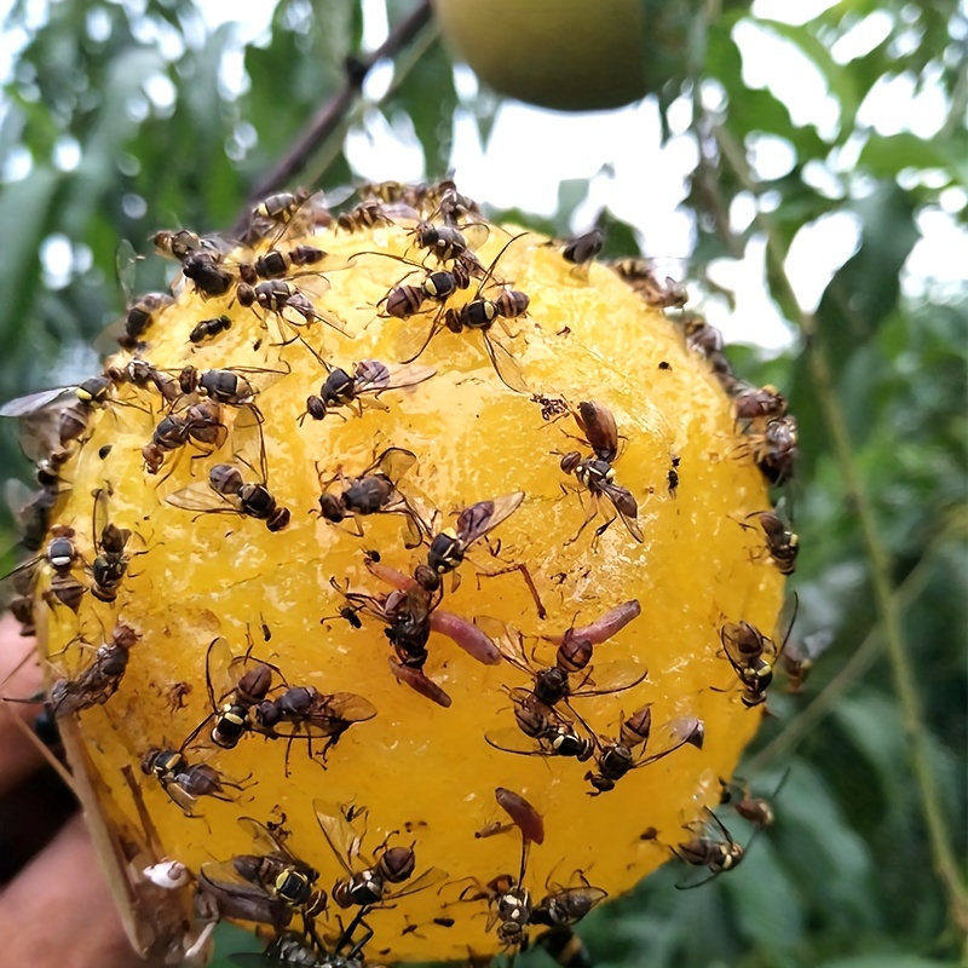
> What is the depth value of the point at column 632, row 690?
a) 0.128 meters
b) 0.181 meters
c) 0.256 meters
a
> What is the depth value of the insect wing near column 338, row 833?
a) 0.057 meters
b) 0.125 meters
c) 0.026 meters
b
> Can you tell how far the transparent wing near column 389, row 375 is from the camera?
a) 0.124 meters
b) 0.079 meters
a
